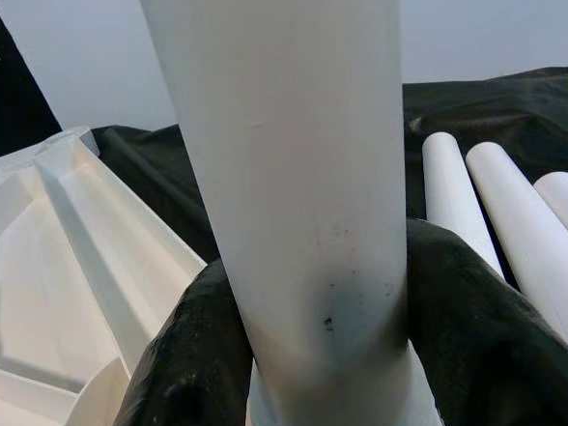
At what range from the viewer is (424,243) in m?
0.074

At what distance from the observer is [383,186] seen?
61mm

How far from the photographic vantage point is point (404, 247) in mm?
70

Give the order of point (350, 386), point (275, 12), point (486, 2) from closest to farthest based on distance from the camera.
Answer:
1. point (275, 12)
2. point (350, 386)
3. point (486, 2)

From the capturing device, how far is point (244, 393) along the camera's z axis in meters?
0.072

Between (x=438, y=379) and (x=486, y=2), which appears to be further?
(x=486, y=2)

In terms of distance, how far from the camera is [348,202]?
5.8 centimetres

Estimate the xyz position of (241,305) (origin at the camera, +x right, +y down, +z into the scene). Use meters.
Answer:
(-0.007, 0.017, 0.070)

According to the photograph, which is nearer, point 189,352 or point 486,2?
point 189,352

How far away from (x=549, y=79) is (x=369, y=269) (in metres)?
0.419

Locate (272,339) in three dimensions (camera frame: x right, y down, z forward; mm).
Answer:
(-2, 23, 70)

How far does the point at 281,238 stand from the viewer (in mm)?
60

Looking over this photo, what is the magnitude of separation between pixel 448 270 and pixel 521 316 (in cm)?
1.2

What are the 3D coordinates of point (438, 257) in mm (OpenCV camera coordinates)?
(28, 8, 70)

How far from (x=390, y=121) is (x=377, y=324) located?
0.034m

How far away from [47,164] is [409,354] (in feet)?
1.248

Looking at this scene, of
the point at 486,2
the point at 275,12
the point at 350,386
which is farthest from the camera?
the point at 486,2

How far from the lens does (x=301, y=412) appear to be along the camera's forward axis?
78 mm

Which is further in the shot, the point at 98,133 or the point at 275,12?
the point at 98,133

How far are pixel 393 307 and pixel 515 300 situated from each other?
0.062 ft

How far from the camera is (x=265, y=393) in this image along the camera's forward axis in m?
0.081

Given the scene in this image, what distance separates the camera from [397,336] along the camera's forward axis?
2.84 inches
